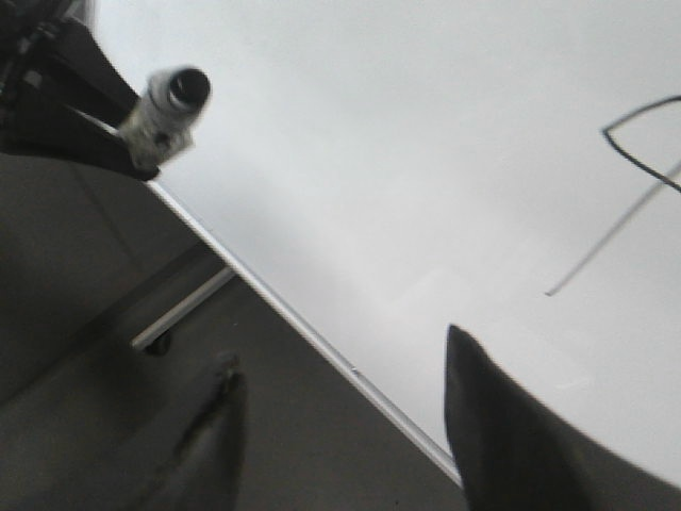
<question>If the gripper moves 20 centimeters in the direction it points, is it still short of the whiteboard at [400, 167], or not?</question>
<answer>yes</answer>
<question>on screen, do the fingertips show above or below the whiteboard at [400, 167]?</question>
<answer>In the 2D image, the fingertips are below the whiteboard at [400, 167].</answer>
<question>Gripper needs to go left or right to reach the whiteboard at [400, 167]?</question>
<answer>Hmm, right.</answer>
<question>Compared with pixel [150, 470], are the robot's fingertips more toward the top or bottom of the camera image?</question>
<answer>The robot's fingertips are nearer the top of the camera image than pixel [150, 470].</answer>
